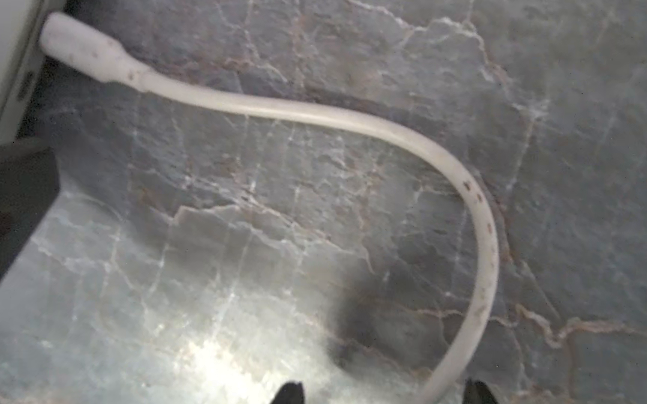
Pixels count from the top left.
Prompt: distance from the spot at pixel (269, 60) to the spot at pixel (518, 382)? Give it in centimetres. Roughly is fine. Digits only.
Response: 10

Prompt: I'm trying to figure out if the spot at pixel (17, 397) or the spot at pixel (250, 147) is closer to the camera. Which?
Response: spot at pixel (250, 147)

Prompt: how far apart the spot at pixel (11, 51) and the spot at pixel (244, 263)
Give it in centimetres. Roughly is fine. Digits only.
Response: 7

Prompt: What's the depth of the spot at pixel (269, 60) in this frame? Give it in centimetres. Roughly is fine. Digits only.
Response: 10

Prompt: Work out how far the spot at pixel (518, 382) is from the camera's viewpoint. Give it in centimetres. Roughly is fine. Digits only.
Response: 10

Prompt: How far from the camera would you say the spot at pixel (437, 230) is? Give it in centimetres. Roughly is fine. Digits only.
Response: 10

Prompt: Work out how far the spot at pixel (11, 51) is from the camera's viewpoint. Give it in centimetres. Roughly is fine. Digits only.
Response: 11

